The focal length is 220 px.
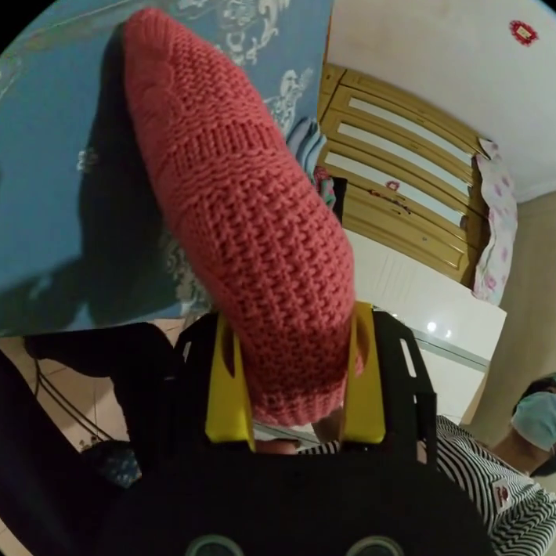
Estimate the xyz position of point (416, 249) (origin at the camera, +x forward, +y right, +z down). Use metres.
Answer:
(2.250, 1.595, -0.382)

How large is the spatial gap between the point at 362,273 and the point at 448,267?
1161mm

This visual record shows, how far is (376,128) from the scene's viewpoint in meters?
2.353

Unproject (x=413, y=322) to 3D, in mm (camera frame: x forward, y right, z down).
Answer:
(2150, 1528, 462)

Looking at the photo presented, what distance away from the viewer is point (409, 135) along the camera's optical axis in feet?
7.510

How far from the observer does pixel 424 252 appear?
2.235 metres

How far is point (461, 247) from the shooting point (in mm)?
2165

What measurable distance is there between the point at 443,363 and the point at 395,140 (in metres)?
2.909

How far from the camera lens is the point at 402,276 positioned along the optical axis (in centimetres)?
220.6

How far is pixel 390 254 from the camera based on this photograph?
2.243 m

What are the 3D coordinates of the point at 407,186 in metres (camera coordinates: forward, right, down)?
(2.308, 1.549, -1.176)

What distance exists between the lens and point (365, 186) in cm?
236.2

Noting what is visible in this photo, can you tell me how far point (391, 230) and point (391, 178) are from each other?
68.7 cm

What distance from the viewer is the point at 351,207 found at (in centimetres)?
236.6

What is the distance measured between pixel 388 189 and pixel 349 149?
69.6 cm

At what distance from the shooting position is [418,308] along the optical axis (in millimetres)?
2157

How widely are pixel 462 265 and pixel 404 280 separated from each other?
91.0cm

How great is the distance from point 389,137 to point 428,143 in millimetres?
580
